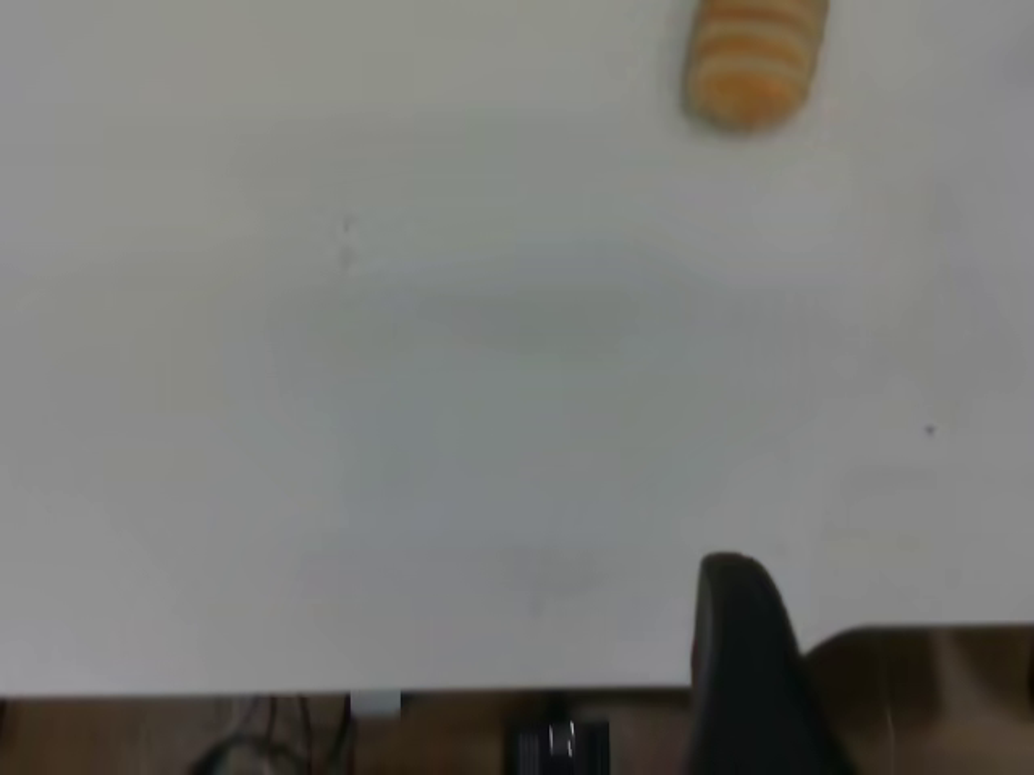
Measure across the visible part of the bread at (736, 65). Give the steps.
Real size ≈ 6.2 cm
Edge pixels: (689, 65), (815, 65)
Size in the image = 815 - 689 = 126 px
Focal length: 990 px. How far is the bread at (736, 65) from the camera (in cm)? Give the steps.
Distance from the camera = focal length × real size / size in the image = 990 × 6.2 / 126 = 48.7 cm
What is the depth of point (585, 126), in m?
0.517
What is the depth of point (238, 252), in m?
0.494
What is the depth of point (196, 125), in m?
0.517
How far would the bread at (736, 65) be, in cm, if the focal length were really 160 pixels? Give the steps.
Distance from the camera = focal length × real size / size in the image = 160 × 6.2 / 126 = 7.9 cm
